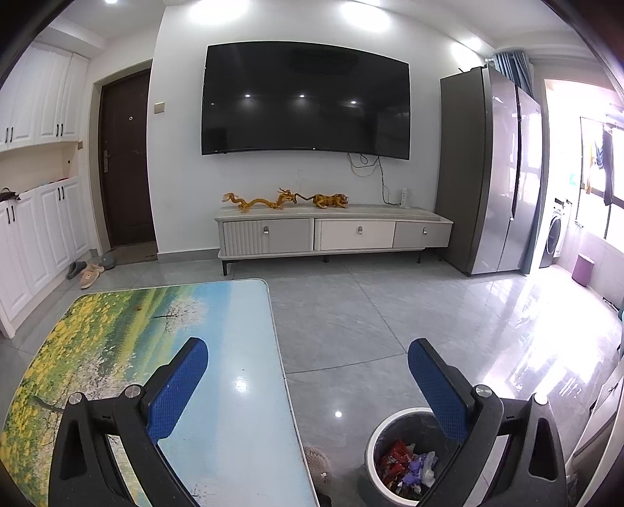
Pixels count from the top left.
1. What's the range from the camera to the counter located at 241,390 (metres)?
It's about 0.30 metres away.
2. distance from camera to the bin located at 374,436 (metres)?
About 0.40 metres from the camera.
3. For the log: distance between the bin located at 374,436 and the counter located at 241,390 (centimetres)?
I get 31 centimetres.
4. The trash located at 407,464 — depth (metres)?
About 0.42 metres from the camera.
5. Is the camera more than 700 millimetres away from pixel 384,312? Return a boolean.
True
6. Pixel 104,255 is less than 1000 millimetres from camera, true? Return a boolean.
False
